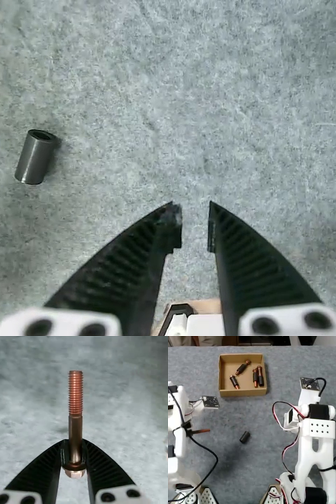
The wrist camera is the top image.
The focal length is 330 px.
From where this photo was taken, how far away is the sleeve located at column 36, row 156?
Around 21.5 cm.
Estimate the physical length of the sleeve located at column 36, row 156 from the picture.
Around 3.8 cm.
